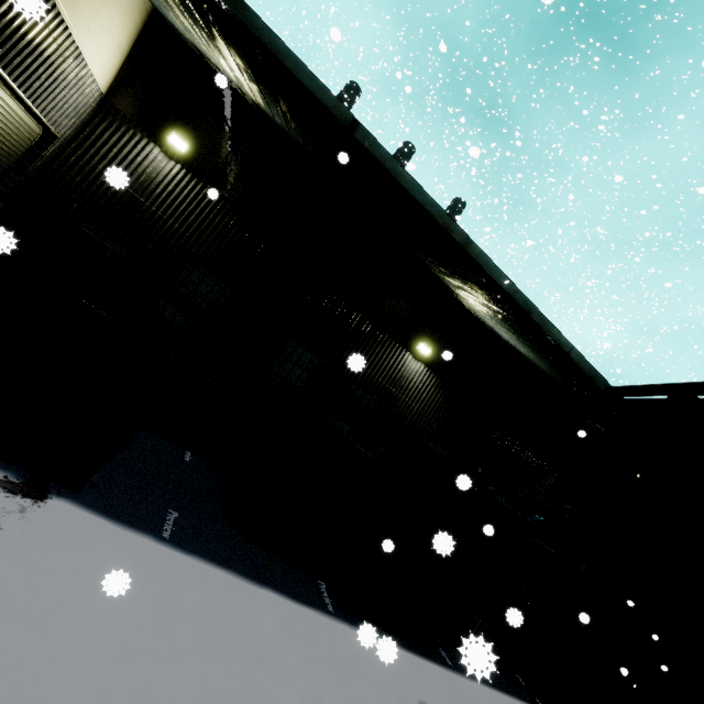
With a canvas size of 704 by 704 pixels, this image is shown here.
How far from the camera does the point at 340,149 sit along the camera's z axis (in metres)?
5.54

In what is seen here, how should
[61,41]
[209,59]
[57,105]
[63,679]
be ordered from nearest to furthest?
[63,679] < [61,41] < [57,105] < [209,59]

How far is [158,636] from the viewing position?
2.96 m

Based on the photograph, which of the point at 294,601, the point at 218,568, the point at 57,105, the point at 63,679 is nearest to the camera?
the point at 63,679

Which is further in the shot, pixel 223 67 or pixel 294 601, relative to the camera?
pixel 223 67

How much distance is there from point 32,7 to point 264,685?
5.35 meters

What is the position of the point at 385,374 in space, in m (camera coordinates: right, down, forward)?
(1.12, 0.75, 11.75)

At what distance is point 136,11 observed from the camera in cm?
775

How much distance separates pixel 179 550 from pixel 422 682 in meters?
3.77

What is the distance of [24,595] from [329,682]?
9.75ft

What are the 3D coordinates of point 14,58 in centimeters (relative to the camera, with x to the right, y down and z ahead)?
(-588, -511, 614)

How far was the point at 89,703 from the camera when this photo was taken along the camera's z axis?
225 cm

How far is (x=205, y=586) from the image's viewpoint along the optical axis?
12.6 feet

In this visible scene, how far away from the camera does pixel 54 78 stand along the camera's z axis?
7078mm

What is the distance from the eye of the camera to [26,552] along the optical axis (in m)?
2.90

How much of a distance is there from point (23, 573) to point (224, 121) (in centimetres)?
1055

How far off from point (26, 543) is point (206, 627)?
5.68ft

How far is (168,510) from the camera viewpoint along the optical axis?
471 cm

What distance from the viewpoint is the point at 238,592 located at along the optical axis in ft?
13.5

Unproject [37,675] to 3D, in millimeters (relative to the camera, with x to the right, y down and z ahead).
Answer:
(-1962, 2024, 2199)

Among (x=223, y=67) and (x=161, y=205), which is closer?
(x=223, y=67)

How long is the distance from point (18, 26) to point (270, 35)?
17.0 feet

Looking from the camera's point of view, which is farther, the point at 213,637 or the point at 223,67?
the point at 223,67
